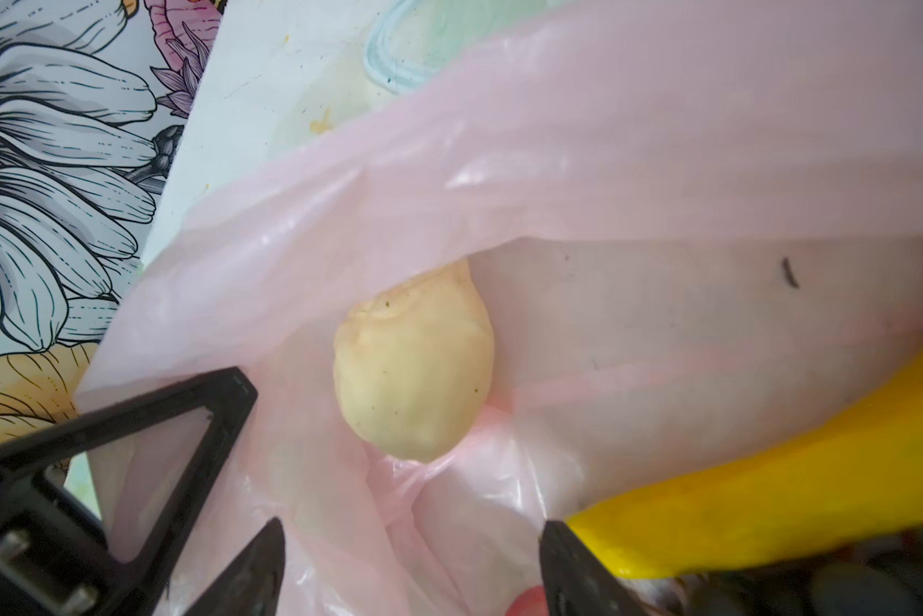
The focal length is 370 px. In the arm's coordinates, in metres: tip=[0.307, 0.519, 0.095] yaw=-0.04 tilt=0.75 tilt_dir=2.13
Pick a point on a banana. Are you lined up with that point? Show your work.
Banana: at (777, 485)
Spot straight below the gripper: (491, 475)
Error right in the image ≈ 0.090 m
Error up in the image ≈ 0.011 m (measured in the arm's xy plane; from this camera angle, the point appears below the landing spot)
Image right, in the arm's axes = (cos(yaw), sin(yaw)) = (cos(-0.04), sin(-0.04)) = (0.999, -0.040)
Image up, in the arm's axes = (-sin(yaw), cos(yaw)) = (0.040, 0.999)
Move = error right × image right + error up × image up = 0.090 × (0.999, -0.040) + 0.011 × (0.040, 0.999) = (0.090, 0.007) m
Target = tip + move = (0.307, 0.519) + (0.090, 0.007) = (0.397, 0.526) m
Length of the move = √(0.090² + 0.007²) = 0.090 m
Lined up (within 0.02 m)? 0.090 ≥ 0.02, so no
